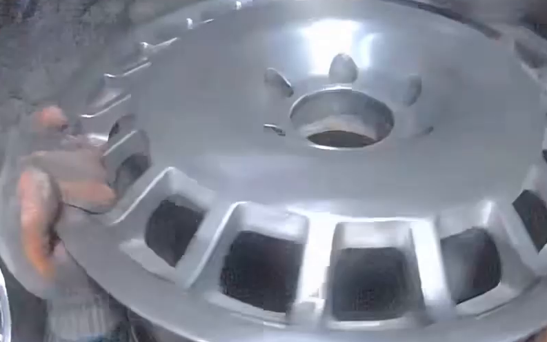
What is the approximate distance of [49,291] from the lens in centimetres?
21.2

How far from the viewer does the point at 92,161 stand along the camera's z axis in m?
0.26

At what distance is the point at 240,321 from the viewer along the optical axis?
0.604ft

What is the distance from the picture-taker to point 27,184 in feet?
0.65

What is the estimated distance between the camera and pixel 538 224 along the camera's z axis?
0.784ft

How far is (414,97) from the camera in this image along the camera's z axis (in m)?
0.38
